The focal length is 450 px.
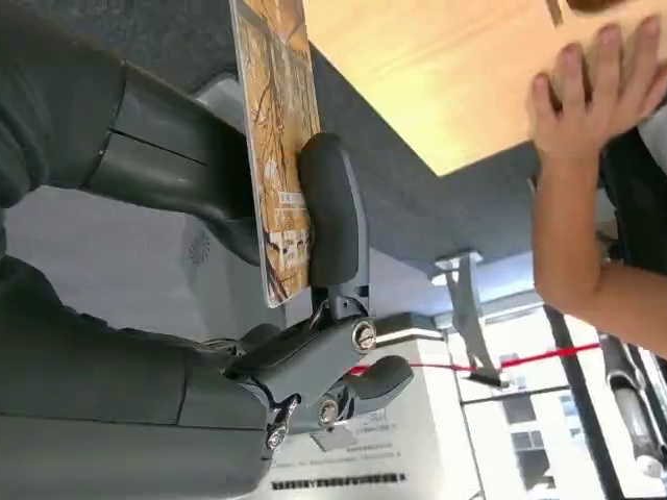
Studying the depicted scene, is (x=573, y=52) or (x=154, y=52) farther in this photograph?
(x=154, y=52)

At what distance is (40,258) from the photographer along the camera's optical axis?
244.3 cm

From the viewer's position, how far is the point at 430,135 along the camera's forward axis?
497 mm

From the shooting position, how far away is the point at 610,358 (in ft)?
5.84

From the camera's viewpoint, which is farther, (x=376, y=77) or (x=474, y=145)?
(x=474, y=145)

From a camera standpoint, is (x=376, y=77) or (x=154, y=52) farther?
(x=154, y=52)

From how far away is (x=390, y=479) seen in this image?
504.5 cm

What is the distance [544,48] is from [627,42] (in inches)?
3.15

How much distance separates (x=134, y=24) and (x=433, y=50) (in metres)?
1.09

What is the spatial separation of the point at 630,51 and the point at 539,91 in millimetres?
79

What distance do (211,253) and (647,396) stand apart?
1.68 m

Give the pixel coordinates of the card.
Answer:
(278, 145)

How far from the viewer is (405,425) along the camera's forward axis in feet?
16.97

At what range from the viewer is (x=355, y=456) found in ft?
17.41

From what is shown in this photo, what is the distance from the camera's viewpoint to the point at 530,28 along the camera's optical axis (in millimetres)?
371

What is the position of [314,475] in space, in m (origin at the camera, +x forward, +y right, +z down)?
(5.463, -0.238, 2.760)

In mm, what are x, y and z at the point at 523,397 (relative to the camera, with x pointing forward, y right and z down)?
(5653, 2364, 1839)

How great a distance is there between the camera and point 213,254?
49.41 inches
